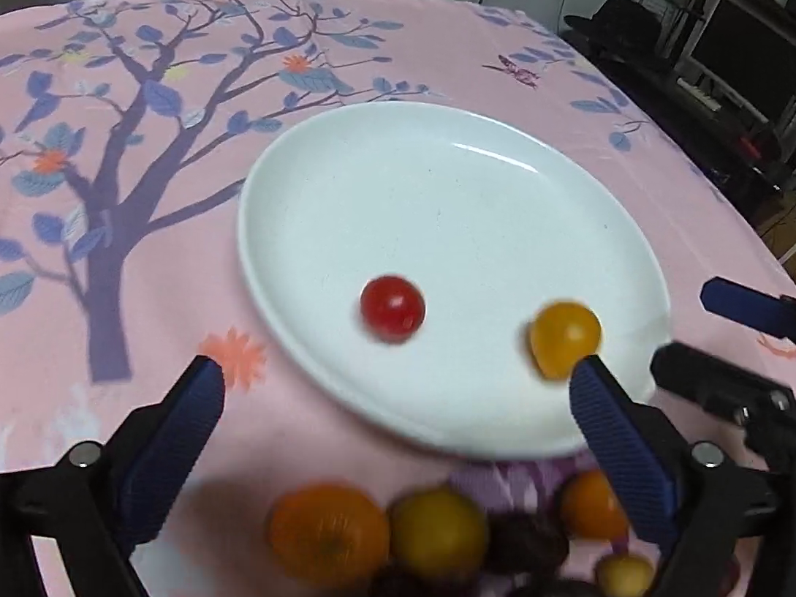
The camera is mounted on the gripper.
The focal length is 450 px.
If someone looked at this image through the back of the sheet, on which side of the yellow-orange fruit at column 439, row 532 would they see the small orange fruit at column 565, row 340, right or left? Left.
A vertical line starts at the photo's centre and slides sideways. To cross the monitor before reaching a side edge, which way should it slide, right or left? Right.
If this photo were rotated a quarter turn clockwise, which part would the small orange fruit at column 565, row 340 end up in, top or bottom? Bottom.
If the camera faces along -z, as in OpenGL, which would have the smaller z coordinate, the yellow-orange fruit at column 439, row 532 or the monitor? The monitor.
Comparing closeness to the camera, which of these claims is accurate: the monitor is nearer or the yellow-orange fruit at column 439, row 532 is nearer? The yellow-orange fruit is nearer.
Compared with the spot now at the image centre, does the monitor slip out of the picture earlier or later when the camera turns left? Earlier.
